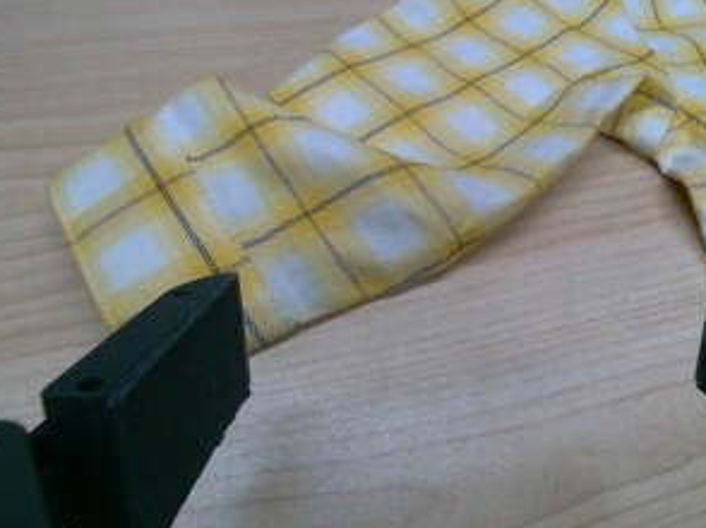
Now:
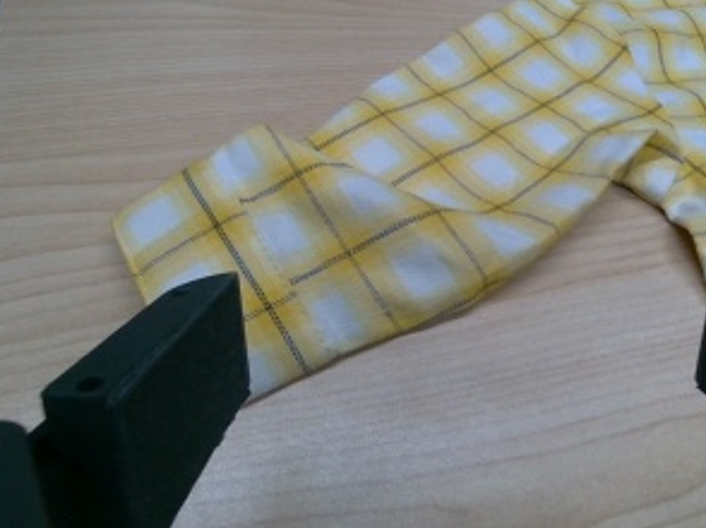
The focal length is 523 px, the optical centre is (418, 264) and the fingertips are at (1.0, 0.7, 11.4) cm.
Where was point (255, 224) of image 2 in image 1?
[203, 184]
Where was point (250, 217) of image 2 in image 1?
[198, 176]
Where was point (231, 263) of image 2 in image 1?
[177, 227]
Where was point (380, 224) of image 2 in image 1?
[342, 181]
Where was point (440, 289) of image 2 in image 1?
[409, 250]
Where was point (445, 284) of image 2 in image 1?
[415, 245]
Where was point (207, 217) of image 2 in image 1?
[151, 178]
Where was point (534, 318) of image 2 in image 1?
[514, 280]
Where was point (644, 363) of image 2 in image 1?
[635, 327]
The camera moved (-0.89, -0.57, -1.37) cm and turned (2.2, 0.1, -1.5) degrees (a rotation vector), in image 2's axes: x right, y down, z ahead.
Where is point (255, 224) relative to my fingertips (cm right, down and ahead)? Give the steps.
Same point in image 1: (203, 184)
Lens distortion: small
With the camera's turn undone = (203, 184) rotated by (-2.2, -0.1, 1.5) degrees = (205, 199)
Parallax in x = 205 − 255 = -50 px
Pixels from centre = 205 − 418 = -213 px
Depth = (focal length × move right − pixels from centre × move ahead) ÷ parallax = (523 × (-0.89) − (-213) × (-1.37)) ÷ (-50) = (-465.47 − 291.81) ÷ (-50) = -757.28 ÷ (-50) = 15.1 cm
Right of the camera = (x − centre x) × depth ÷ focal length = (255 − 418) × 15.1 ÷ 523 = -4.7 cm
Down from the camera = (y − centre y) × depth ÷ focal length = (224 − 264) × 15.1 ÷ 523 = -1.2 cm
From the fingertips = (right, down, depth) − fingertips = (-4.7, -1.2, 15.1) − (1.0, 0.7, 11.4) = (-5.7, -1.9, 3.7) cm
Between the fingers? no
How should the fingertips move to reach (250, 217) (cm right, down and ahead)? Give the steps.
Same point in image 1: (198, 176)
Lens distortion: small
With the camera's turn undone = (198, 176) rotated by (-2.2, -0.1, 1.5) degrees = (200, 191)
Parallax in x = 200 − 250 = -50 px
Pixels from centre = 200 − 418 = -218 px
Depth = (focal length × move right − pixels from centre × move ahead) ÷ parallax = (523 × (-0.89) − (-218) × (-1.37)) ÷ (-50) = (-465.47 − 298.66) ÷ (-50) = -764.13 ÷ (-50) = 15.3 cm
Right of the camera = (x − centre x) × depth ÷ focal length = (250 − 418) × 15.3 ÷ 523 = -4.9 cm
Down from the camera = (y − centre y) × depth ÷ focal length = (217 − 264) × 15.3 ÷ 523 = -1.4 cm
From the fingertips = (right, down, depth) − fingertips = (-4.9, -1.4, 15.3) − (1.0, 0.7, 11.4) = (-5.9, -2.1, 3.9) cm
Between the fingers? no
